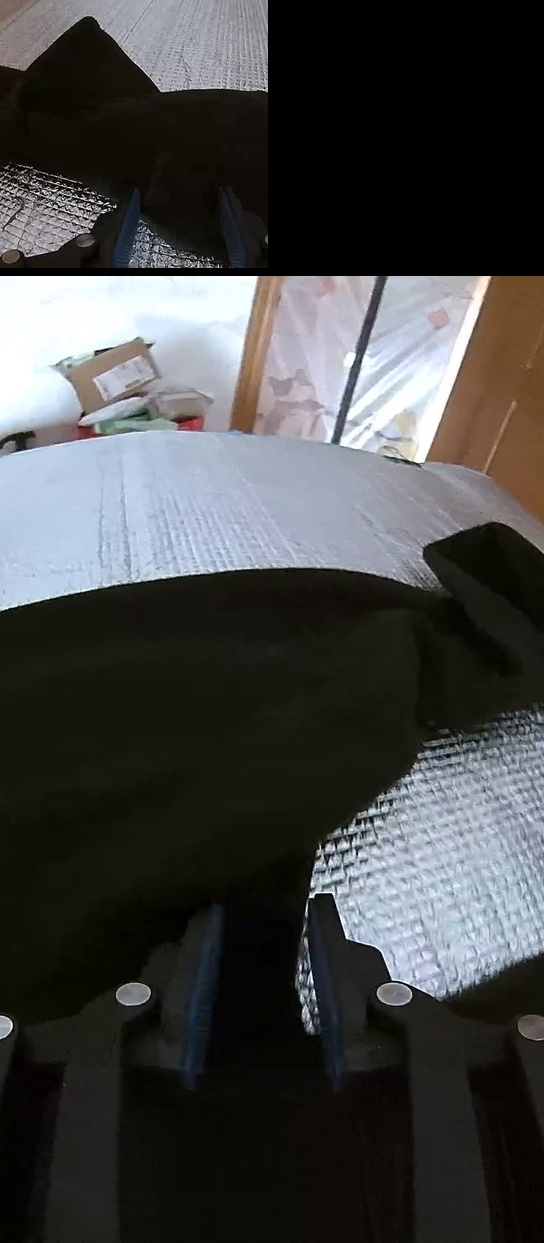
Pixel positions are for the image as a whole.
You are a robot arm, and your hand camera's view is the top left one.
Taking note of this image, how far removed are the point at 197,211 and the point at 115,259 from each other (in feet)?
0.179

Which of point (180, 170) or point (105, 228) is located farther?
point (180, 170)

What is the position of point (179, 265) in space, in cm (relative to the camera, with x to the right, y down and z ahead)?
(2.0, 6.6, 11.4)

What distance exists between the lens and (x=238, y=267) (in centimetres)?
7.2

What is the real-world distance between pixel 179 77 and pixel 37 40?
18.1 centimetres

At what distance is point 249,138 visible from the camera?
12.1 centimetres

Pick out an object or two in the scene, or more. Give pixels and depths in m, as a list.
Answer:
- worktop [224, 32]: 0.236 m

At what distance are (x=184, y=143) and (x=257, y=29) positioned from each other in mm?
194

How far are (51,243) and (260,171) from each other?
0.120 meters

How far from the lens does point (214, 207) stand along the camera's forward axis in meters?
0.115

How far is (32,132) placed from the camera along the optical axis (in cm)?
15.6

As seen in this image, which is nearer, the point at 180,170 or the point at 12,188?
the point at 180,170

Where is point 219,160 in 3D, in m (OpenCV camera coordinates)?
(0.042, 0.013, 0.121)

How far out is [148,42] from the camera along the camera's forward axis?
0.775 ft

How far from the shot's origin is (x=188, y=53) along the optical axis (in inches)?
8.56

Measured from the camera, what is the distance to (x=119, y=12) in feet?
0.940

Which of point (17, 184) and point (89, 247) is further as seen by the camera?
point (17, 184)

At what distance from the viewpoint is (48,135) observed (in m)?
0.152
